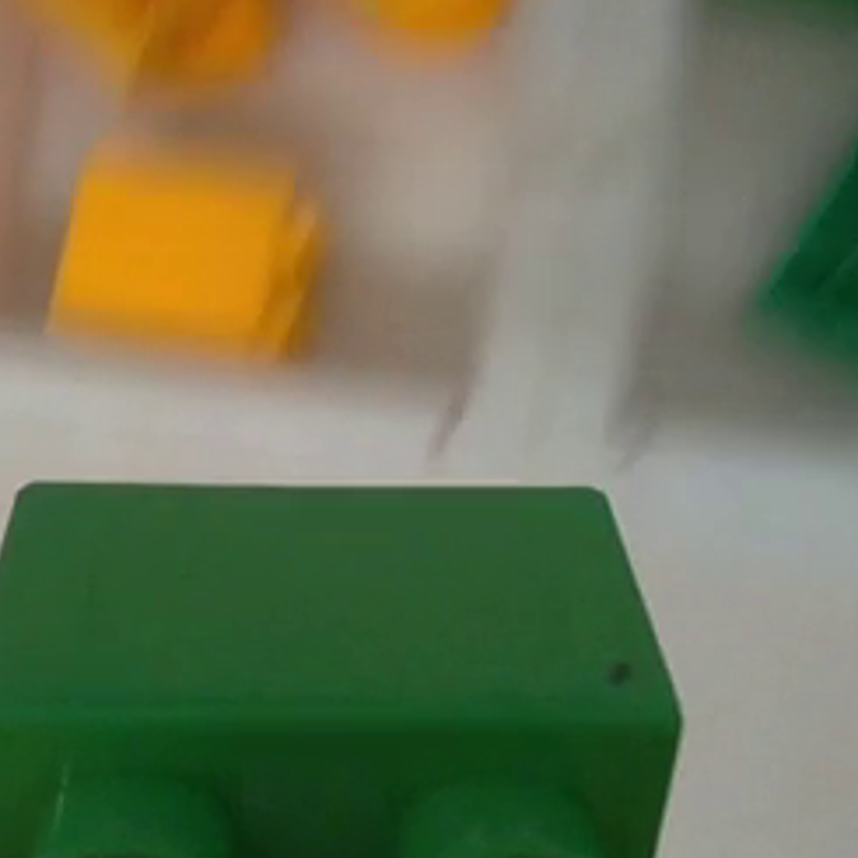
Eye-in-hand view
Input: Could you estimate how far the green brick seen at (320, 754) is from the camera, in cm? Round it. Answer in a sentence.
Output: From the viewpoint of this photo, the green brick seen at (320, 754) is 6 cm away.
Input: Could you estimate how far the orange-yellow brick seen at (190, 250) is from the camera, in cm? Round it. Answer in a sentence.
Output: From the viewpoint of this photo, the orange-yellow brick seen at (190, 250) is 24 cm away.
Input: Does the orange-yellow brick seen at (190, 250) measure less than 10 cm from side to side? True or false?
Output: True
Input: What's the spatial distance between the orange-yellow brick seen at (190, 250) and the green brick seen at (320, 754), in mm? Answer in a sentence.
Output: The actual distance between the orange-yellow brick seen at (190, 250) and the green brick seen at (320, 754) is close to 185 mm.
